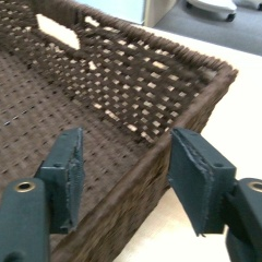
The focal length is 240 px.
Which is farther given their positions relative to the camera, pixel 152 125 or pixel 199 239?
pixel 152 125

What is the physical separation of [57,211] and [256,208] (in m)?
0.056

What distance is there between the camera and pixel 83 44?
25.1 centimetres

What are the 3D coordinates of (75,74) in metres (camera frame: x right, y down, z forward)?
(-0.067, -0.068, 0.281)

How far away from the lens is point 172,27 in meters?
1.681

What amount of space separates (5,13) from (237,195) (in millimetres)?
362

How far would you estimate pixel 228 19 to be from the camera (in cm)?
175.8

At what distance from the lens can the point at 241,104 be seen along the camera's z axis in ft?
1.062

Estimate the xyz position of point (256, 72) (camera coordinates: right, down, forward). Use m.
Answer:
(0.187, -0.087, 0.373)

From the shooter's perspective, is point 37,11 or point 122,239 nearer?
point 122,239

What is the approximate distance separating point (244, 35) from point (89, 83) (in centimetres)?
166.4

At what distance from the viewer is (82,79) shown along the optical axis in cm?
27.7

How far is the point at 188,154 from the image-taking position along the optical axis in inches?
3.45

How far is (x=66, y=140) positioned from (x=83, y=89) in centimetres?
20.2

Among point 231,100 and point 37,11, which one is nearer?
point 37,11

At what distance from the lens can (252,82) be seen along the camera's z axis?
35.6 cm

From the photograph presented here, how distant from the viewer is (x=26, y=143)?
250 millimetres
